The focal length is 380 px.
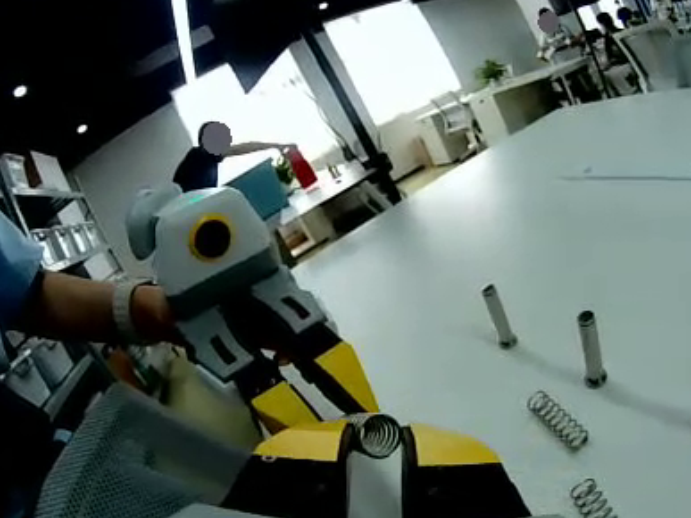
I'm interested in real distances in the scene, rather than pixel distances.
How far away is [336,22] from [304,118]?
1402 millimetres

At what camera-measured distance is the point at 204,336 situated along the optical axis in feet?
0.675

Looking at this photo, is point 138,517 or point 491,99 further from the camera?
point 491,99

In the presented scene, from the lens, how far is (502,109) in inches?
129.93

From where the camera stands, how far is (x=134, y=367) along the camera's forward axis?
267.7 centimetres

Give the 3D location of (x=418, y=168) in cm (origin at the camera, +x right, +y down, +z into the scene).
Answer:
(94.9, -117.1, 477.5)

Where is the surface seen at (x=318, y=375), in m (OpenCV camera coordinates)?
(-0.014, 0.058, 0.183)

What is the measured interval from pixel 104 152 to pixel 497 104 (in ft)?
15.115

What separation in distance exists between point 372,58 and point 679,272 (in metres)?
4.902

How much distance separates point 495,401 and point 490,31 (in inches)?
227.10

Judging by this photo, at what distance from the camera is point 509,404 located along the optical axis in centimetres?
23.8

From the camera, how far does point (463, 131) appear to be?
13.633 feet

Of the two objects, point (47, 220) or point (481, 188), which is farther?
point (47, 220)

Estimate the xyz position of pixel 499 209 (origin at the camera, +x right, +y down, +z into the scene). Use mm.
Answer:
(244, -77, 567)

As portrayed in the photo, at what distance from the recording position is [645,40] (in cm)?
98.7

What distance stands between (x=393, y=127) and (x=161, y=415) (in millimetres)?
4776

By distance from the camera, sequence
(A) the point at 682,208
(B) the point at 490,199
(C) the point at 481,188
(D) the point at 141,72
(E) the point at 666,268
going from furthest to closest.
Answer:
(D) the point at 141,72 > (C) the point at 481,188 > (B) the point at 490,199 > (A) the point at 682,208 > (E) the point at 666,268

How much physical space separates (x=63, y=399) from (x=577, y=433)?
6.674 feet

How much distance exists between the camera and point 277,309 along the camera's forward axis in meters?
0.219

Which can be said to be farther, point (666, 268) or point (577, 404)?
point (666, 268)

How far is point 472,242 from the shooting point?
0.516 m

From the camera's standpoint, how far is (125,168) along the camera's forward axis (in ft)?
13.374

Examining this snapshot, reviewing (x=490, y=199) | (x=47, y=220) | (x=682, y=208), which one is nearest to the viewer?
(x=682, y=208)
